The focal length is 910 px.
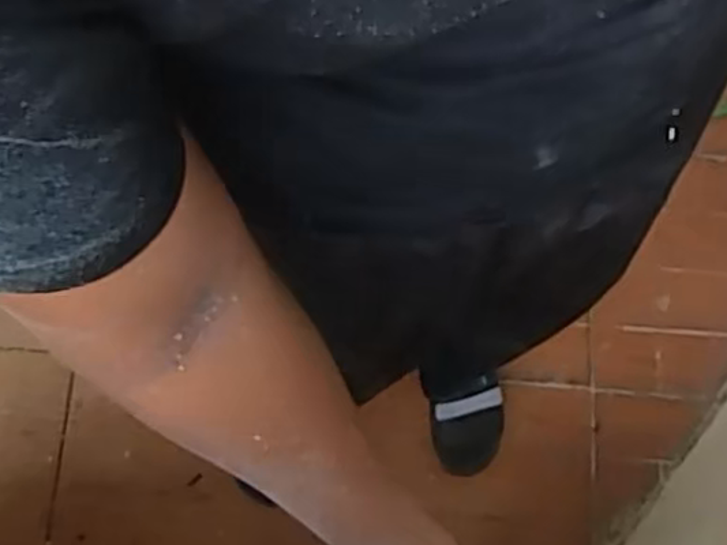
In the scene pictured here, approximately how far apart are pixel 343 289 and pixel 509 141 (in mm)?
178

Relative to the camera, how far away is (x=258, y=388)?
410mm

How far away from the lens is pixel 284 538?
53.91 inches

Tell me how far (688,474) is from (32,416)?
0.99 meters

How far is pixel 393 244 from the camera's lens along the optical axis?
1.647 feet

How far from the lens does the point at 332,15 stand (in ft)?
0.80

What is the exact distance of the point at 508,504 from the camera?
148.4 centimetres

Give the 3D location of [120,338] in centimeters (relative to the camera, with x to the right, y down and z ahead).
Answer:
(-9.4, 2.5, 34.7)

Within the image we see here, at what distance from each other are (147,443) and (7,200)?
121.2cm

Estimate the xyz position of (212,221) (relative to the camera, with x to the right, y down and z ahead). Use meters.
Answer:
(-0.062, -0.021, 0.364)

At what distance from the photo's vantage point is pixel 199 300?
0.37m

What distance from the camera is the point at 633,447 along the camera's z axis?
1.43m

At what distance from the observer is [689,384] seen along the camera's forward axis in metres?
1.44

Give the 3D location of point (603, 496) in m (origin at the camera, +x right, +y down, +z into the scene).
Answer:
(0.367, 0.344, 1.434)

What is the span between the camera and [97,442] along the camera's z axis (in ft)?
4.62
